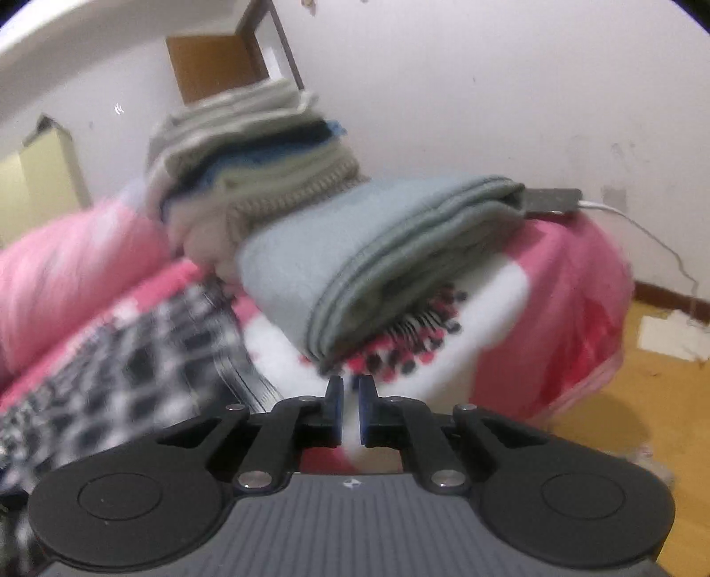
is the camera less than 10 in away from the surface at (421, 265)
A. No
B. Yes
B.
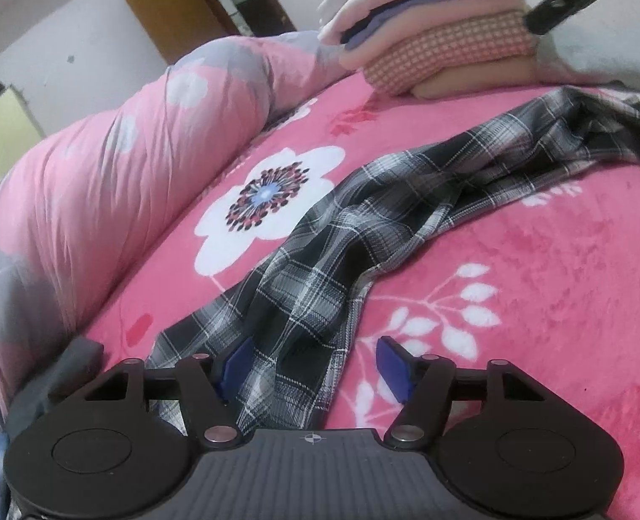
is the camera less than 10 in away from the surface at (400, 339)
A. No
B. Yes
B.
